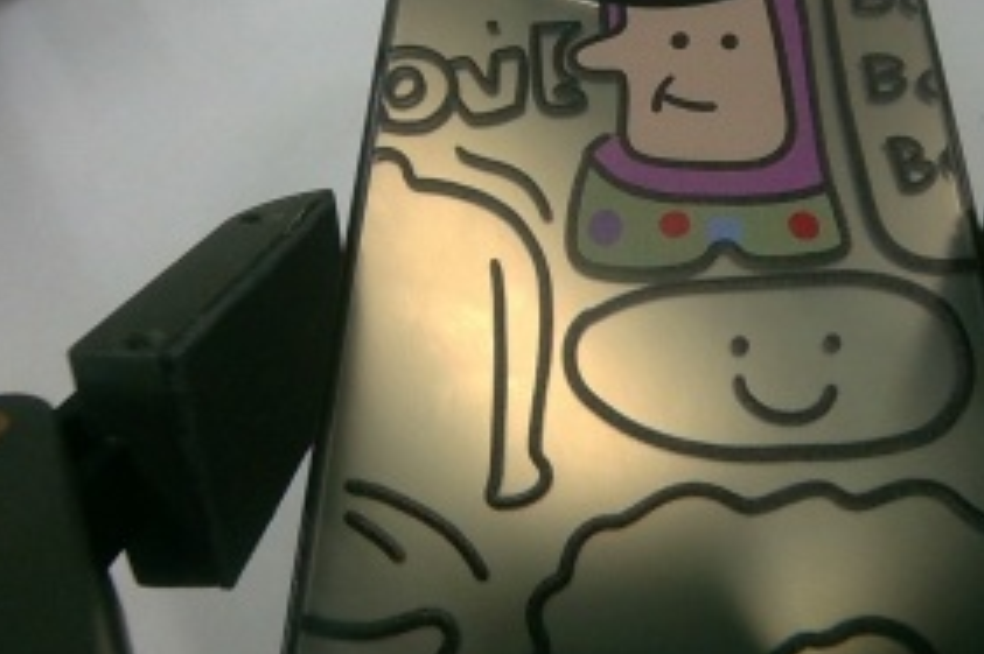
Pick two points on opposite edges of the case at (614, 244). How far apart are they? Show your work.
True span ~ 6.9 cm
Opposite edges: (351, 244), (975, 244)
Apparent span = 975 - 351 = 624 px
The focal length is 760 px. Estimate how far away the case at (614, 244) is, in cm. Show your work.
Depth = focal length * true span / apparent span = 760 * 6.9 / 624 = 8.4 cm
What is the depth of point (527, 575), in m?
0.073
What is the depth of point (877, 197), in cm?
8.4
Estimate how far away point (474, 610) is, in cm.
7.3
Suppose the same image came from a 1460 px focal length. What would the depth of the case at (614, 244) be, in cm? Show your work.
Depth = focal length * true span / apparent span = 1460 * 6.9 / 624 = 16.1 cm
